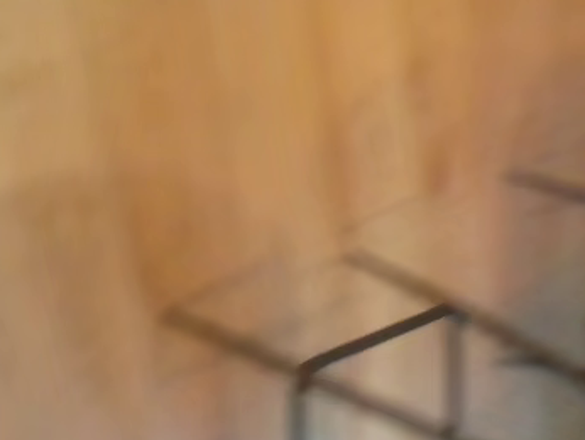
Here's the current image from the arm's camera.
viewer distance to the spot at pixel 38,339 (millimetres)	1136
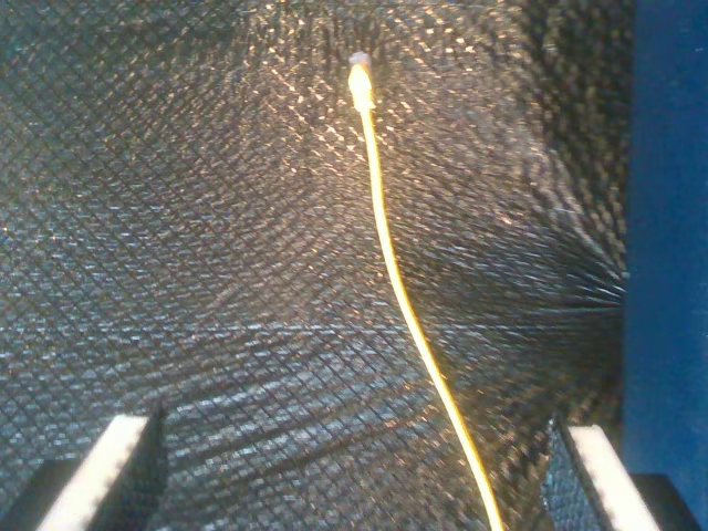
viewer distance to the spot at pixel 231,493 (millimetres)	394
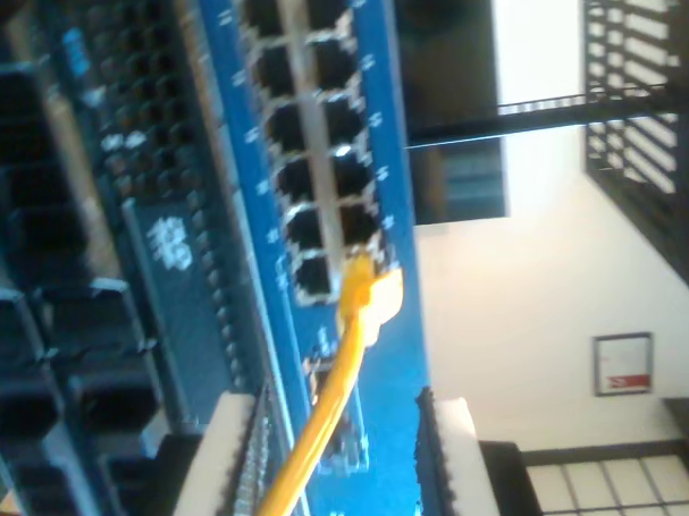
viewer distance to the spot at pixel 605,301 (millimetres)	3192
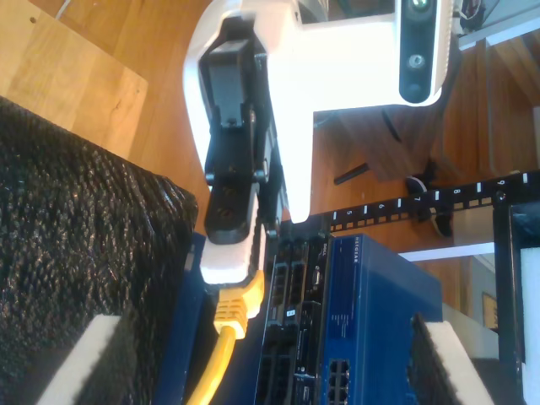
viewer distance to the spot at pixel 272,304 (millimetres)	640
